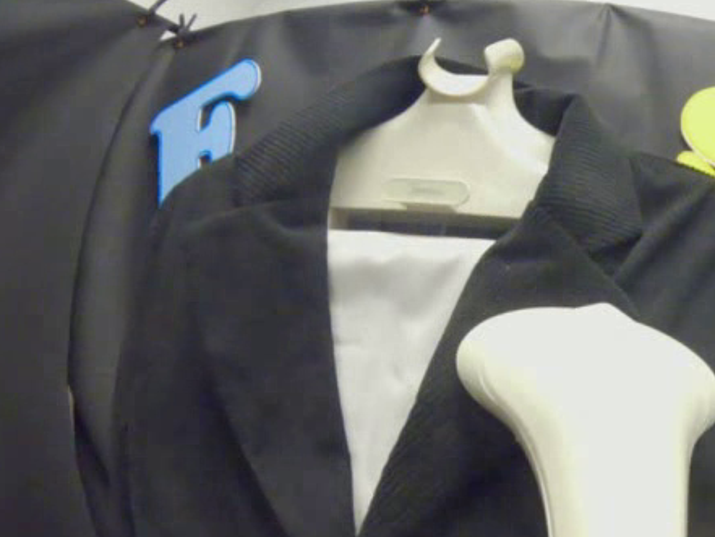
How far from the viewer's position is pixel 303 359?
255 mm

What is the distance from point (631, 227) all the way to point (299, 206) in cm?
16.9

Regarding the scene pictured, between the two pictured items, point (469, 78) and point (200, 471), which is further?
point (469, 78)

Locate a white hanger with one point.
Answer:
(445, 151)

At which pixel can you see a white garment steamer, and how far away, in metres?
(602, 534), 0.100 metres

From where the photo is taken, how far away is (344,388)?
25.2cm

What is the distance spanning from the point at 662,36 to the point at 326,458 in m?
0.835

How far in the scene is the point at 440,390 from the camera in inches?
8.58

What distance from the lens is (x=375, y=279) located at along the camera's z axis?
263 millimetres

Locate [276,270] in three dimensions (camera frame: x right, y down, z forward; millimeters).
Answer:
(-41, -1, 267)

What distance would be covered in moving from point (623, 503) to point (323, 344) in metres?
0.175

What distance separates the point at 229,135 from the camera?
2.933 ft

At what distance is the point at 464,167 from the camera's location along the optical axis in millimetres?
282

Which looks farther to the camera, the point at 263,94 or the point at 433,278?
the point at 263,94

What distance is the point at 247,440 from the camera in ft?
0.795

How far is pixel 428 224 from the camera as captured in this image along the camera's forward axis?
27.5cm

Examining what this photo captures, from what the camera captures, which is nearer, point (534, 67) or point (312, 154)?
point (312, 154)

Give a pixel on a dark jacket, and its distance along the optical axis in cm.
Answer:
(242,419), 24.6 cm

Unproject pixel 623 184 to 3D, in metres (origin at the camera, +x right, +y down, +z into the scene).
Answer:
(0.127, -0.053, 0.241)

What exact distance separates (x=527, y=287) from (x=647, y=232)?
73mm
